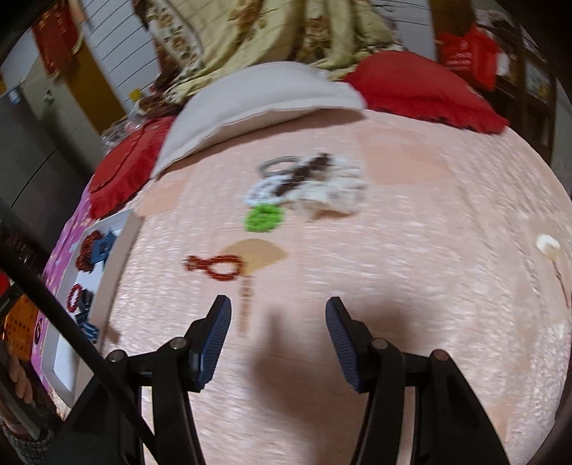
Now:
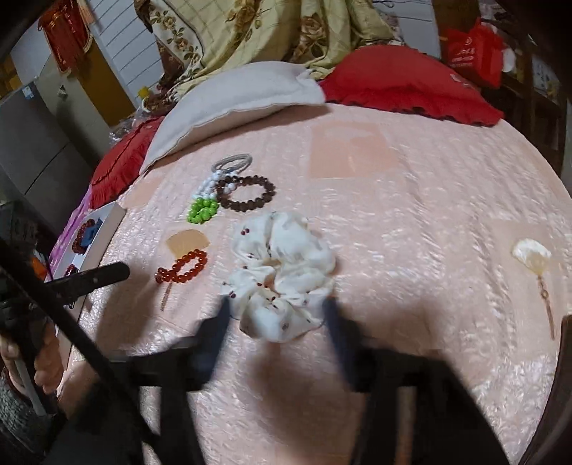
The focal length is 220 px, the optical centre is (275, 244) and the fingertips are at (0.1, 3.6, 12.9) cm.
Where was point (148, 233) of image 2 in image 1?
[187, 245]
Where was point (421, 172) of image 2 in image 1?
[465, 181]
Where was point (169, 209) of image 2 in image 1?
[210, 216]
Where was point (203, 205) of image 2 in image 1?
[264, 211]
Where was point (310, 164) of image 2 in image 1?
[370, 170]
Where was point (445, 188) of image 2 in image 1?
[484, 194]
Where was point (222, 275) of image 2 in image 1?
[321, 289]
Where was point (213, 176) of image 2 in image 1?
[267, 179]
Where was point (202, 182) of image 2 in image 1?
[252, 186]
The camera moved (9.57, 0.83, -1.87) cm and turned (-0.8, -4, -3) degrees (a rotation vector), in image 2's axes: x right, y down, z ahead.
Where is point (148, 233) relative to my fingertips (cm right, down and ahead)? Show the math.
In image 1: (187, 245)
Lens distortion: too large to triangulate
Depth ≈ 28.5 cm
Right of the camera ≈ -18.8 cm
Down from the camera ≈ -1.6 cm
Offset = (right, down, depth) - fingertips = (-18.8, -1.6, 28.5) - (0.1, 3.6, 12.9) = (-18.9, -5.2, 15.6) cm
Between the fingers? no
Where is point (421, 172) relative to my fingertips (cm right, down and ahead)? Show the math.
In image 1: (465, 181)
Lens distortion: too large to triangulate
Depth ≈ 19.0 cm
Right of the camera ≈ 15.7 cm
Down from the camera ≈ -7.8 cm
Offset = (right, down, depth) - fingertips = (15.7, -7.8, 19.0) - (0.1, 3.6, 12.9) = (15.6, -11.4, 6.1) cm
Between the fingers? no
